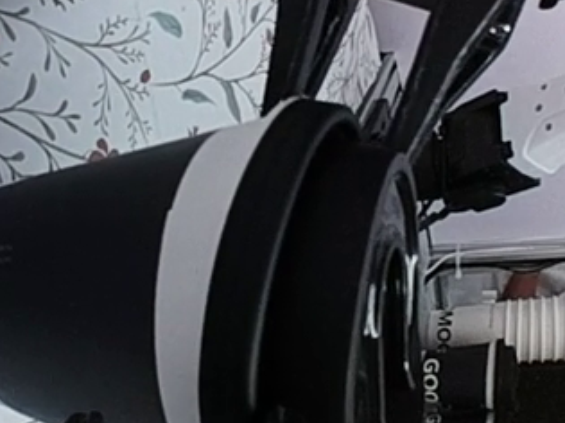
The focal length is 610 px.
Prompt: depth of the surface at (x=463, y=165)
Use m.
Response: 0.490 m

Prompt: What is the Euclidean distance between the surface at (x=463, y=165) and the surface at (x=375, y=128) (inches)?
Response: 4.5 in

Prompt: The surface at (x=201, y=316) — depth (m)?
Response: 0.095 m

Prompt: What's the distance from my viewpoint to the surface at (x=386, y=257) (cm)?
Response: 11.4 cm

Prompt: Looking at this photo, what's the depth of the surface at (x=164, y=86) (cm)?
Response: 26.9 cm

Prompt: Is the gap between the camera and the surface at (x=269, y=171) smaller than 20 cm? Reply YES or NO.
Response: YES

